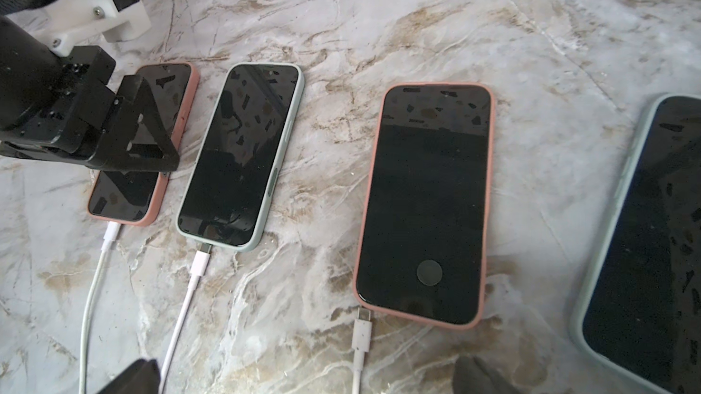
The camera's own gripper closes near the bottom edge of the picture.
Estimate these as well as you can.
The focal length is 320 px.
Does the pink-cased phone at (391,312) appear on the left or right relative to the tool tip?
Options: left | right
right
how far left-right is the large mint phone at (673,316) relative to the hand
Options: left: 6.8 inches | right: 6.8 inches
right: 6.8 inches
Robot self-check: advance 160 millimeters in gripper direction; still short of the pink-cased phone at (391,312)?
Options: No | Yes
No
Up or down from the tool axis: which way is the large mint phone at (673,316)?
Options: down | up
down
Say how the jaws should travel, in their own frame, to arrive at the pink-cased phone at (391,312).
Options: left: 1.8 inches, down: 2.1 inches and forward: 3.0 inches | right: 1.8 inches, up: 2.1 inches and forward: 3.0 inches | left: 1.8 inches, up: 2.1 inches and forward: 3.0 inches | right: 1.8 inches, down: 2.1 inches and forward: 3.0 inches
right: 1.8 inches, down: 2.1 inches and forward: 3.0 inches
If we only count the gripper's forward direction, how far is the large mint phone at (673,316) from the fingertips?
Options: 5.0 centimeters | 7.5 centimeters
5.0 centimeters
